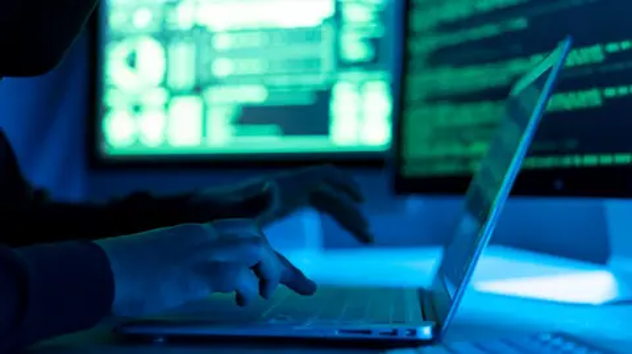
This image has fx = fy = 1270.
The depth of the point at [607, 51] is 99 centimetres.
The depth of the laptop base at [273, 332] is 80 centimetres.
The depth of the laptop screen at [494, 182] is 87 centimetres.
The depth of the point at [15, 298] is 73 centimetres.
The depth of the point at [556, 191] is 106 centimetres.
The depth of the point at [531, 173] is 111 centimetres.
